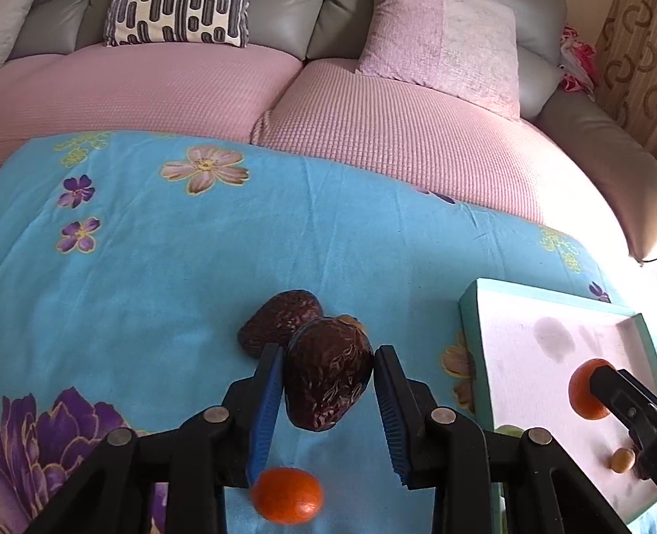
Q: Quick one: depth of point (261, 343) (mm)? Answer in JSON.
A: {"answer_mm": 193}
Q: Roughly how far is the blue cloth near (149, 275) from the dark wrinkled fruit near (327, 378) in the actual scene (mm)? Answer in JSON.
A: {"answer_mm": 171}
Q: What's the straight distance from point (261, 343) over to point (255, 521) (mm)? Answer in JSON.
A: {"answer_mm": 107}
Q: Which is the more faraway one, the blue cloth near (149, 275) or the dark wrinkled fruit near (327, 378)? Answer in JSON.
A: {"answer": "blue cloth"}
Q: Work out which of point (471, 139) and point (255, 521) is closer to the camera. Answer in JSON.
A: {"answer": "point (255, 521)"}
Q: Looking at this photo, what's the depth of point (59, 194) (mm)? Answer in JSON.
A: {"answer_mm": 234}
